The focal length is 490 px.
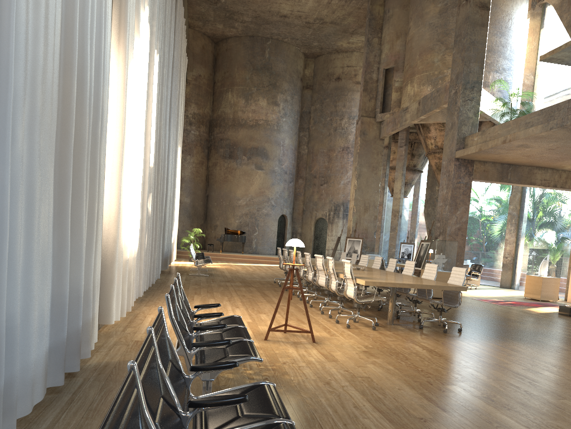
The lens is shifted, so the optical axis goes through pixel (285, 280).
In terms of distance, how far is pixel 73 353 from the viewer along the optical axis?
12.9 feet

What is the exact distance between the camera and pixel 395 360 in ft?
18.3

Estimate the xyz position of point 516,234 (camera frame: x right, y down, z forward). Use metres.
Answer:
(8.83, -1.76, 18.76)

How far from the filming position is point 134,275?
736 centimetres

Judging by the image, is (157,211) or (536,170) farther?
(536,170)

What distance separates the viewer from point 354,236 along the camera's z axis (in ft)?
62.4

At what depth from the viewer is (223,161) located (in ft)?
86.1

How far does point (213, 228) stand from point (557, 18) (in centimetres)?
2016

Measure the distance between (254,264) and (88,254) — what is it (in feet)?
60.2

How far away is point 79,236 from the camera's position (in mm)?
3850

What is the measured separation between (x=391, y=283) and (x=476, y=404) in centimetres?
310

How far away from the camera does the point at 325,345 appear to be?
19.9 ft

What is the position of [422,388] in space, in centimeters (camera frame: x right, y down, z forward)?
(126, 99, 451)

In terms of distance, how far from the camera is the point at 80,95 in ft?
12.2

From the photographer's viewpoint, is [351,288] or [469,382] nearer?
[469,382]

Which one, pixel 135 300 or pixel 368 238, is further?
pixel 368 238

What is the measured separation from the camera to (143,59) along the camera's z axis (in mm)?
7100

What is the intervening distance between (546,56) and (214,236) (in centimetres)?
1820

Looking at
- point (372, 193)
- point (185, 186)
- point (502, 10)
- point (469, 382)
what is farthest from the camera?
point (185, 186)

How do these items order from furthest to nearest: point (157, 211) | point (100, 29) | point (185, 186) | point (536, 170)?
point (185, 186), point (536, 170), point (157, 211), point (100, 29)

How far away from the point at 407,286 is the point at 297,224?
21766mm

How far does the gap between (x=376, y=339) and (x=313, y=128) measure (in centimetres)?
2318

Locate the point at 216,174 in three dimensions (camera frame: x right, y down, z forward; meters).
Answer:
(-3.77, -5.76, 26.61)
